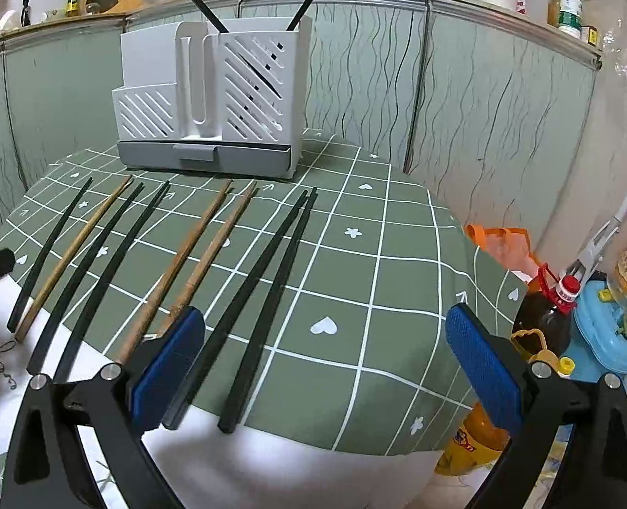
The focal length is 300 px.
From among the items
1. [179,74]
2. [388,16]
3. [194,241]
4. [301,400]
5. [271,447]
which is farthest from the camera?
[388,16]

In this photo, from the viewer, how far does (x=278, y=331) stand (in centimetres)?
17.4

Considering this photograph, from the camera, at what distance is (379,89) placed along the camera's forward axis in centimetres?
58.1

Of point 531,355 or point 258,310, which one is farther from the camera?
point 531,355

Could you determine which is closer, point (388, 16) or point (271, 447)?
point (271, 447)

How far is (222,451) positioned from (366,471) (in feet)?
0.24

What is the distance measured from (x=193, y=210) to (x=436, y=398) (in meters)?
0.26

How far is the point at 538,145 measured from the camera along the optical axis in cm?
51.9

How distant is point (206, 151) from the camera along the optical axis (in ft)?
0.96

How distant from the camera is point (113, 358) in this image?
14.3cm

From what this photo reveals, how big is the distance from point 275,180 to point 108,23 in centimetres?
88.0

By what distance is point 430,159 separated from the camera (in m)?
0.63

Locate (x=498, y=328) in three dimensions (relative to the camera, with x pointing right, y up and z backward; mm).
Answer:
(171, -73, -236)

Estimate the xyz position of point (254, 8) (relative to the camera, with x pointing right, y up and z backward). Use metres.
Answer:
(-0.149, 0.583, -0.525)

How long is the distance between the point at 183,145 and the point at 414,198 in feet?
0.87

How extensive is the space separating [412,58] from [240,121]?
0.46 m

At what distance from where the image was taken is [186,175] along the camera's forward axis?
32.4cm

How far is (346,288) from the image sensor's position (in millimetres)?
204

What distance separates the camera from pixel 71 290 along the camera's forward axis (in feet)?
0.56

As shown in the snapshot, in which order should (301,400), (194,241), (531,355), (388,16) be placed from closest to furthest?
(301,400) → (194,241) → (531,355) → (388,16)

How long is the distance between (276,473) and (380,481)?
5.5 centimetres

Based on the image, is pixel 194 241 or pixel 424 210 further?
pixel 424 210

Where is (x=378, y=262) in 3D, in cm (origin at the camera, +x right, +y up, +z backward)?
(5.0, -0.6, -22.5)
